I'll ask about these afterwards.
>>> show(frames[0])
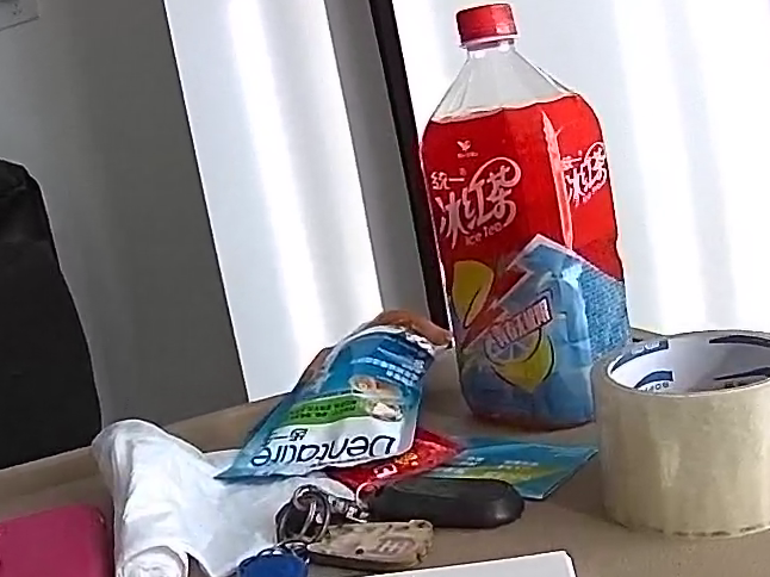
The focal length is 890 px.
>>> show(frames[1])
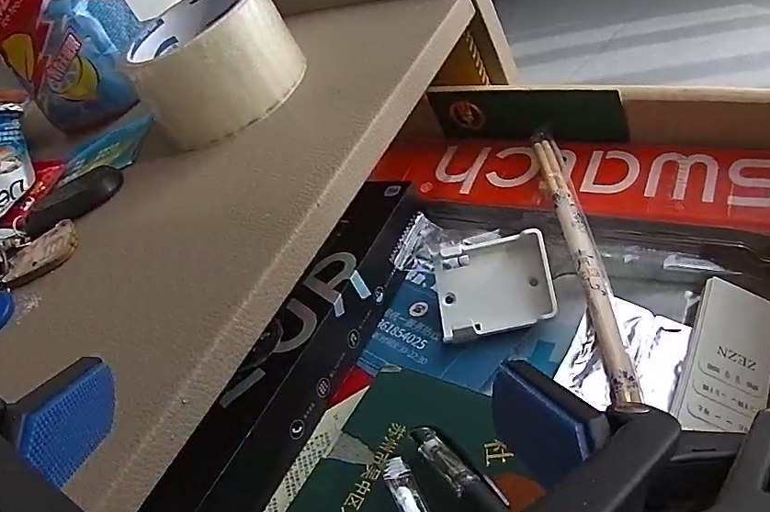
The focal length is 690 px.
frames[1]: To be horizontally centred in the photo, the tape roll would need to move right.
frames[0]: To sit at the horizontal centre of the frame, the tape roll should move left.
